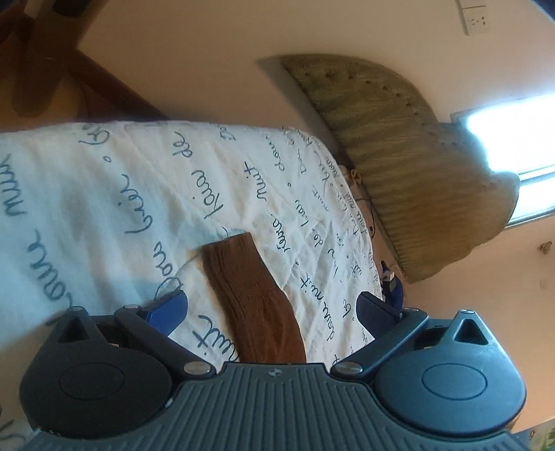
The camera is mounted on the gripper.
Operator: Tell which is farther away: point [242, 324] or point [412, 224].
Robot: Point [412, 224]
Operator: Give an estimate of the distance between point [468, 247] and point [412, 224]. I need it in m.
Robot: About 0.682 m
Operator: which one closer to camera, point [121, 287] or point [331, 24]?
Robot: Point [121, 287]
Operator: Point [402, 212] — depth in m?
Robot: About 1.056 m
Operator: Check whether point [468, 247] lies at a greater depth than point [272, 117]. Yes or no?
Robot: Yes
Operator: What's the as-the-crow-flies distance from point [402, 212] to point [121, 287] in m?
Robot: About 1.154 m
Operator: Distance, point [272, 117] to point [242, 324] in m?
Robot: About 0.647 m
